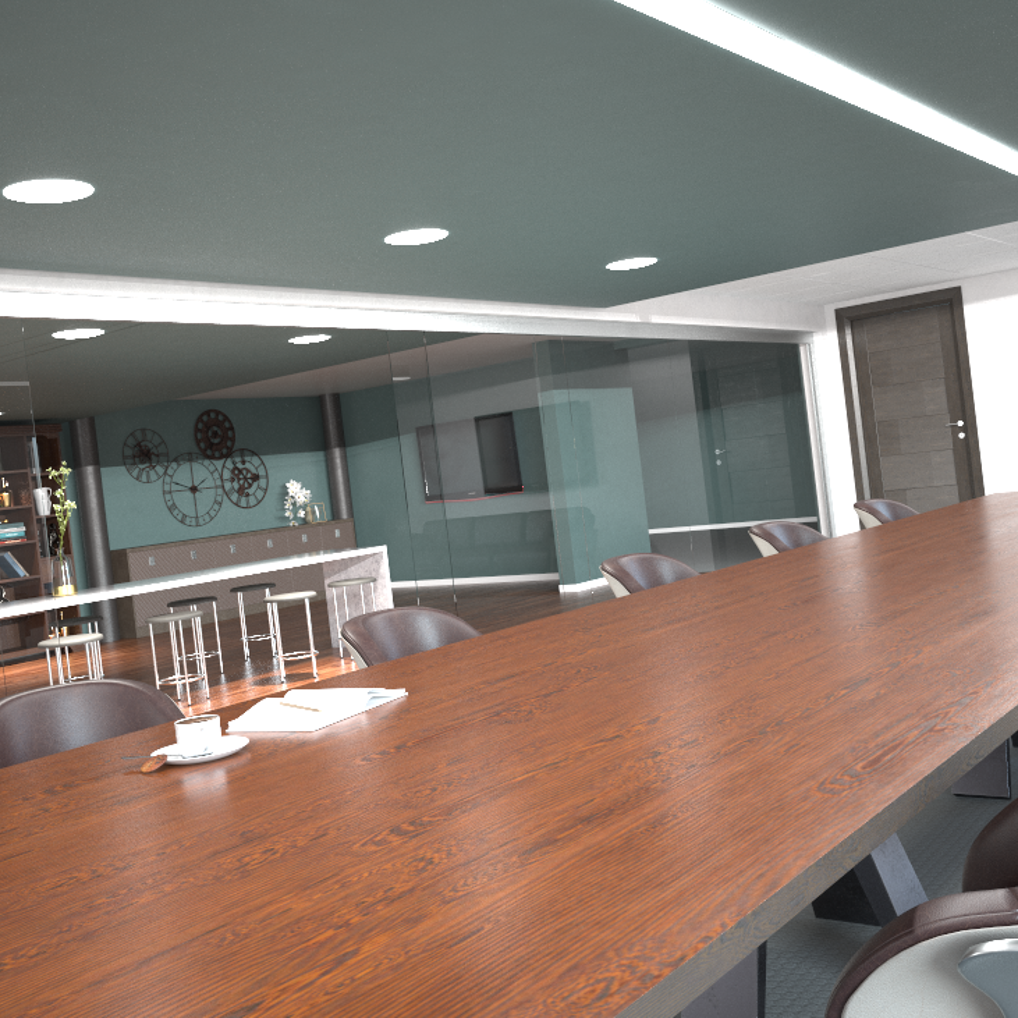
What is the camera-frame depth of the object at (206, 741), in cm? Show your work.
Edges: (155, 756), (245, 736)
Actual span across the line of sight ≈ 13.9 cm
Apparent span = √((245 - 155)² + (756 - 736)²) = 92 px
Focal length ≈ 1230 px
Distance = focal length · actual span / apparent span = 1230 · 13.9 / 92 = 185.8 cm
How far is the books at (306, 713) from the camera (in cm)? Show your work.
Edges: (228, 732), (406, 691)
Actual span across the line of sight ≈ 31.4 cm
Apparent span = √((406 - 228)² + (732 - 691)²) = 183 px
Distance = focal length · actual span / apparent span = 1230 · 31.4 / 183 = 211.0 cm
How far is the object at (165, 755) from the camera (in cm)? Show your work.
Edges: (122, 756), (212, 753)
Actual span across the line of sight ≈ 13.3 cm
Apparent span = √((212 - 122)² + (756 - 753)²) = 90 px
Distance = focal length · actual span / apparent span = 1230 · 13.3 / 90 = 181.8 cm
